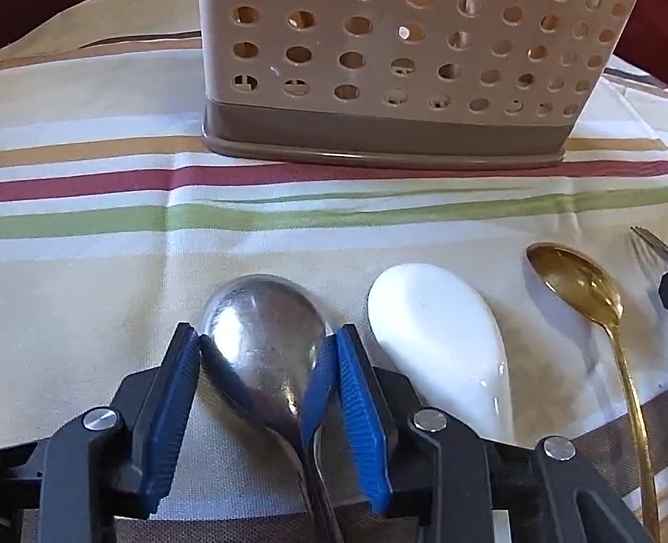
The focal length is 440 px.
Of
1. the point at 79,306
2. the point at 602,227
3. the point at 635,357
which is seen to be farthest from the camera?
the point at 602,227

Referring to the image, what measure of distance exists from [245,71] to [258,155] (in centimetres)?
3.8

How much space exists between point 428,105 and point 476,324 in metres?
0.088

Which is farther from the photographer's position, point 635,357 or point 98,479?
point 635,357

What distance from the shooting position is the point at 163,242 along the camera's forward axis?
144 millimetres

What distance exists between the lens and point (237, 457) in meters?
0.111

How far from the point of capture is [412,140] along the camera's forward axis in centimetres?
17.6

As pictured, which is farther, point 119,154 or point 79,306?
point 119,154

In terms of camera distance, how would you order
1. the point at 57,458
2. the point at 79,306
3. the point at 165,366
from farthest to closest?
the point at 79,306 > the point at 165,366 > the point at 57,458

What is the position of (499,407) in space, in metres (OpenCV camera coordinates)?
(0.047, 0.038, 0.113)

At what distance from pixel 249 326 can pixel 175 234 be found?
49 millimetres

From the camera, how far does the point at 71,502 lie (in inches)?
2.04

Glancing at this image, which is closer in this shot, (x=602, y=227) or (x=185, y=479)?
(x=185, y=479)

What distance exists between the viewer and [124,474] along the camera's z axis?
6.5 centimetres

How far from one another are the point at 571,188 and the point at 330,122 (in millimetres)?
129

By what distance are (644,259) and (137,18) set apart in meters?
0.360

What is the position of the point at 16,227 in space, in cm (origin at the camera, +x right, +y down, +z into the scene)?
(-12.1, -1.5, 13.6)

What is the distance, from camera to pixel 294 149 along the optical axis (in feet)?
0.574

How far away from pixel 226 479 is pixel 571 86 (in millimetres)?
202

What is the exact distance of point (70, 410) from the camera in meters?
0.107

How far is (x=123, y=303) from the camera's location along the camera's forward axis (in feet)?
0.423

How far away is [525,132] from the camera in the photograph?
183 mm

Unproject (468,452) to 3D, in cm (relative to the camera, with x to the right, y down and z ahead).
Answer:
(2.5, 3.3, 7.2)
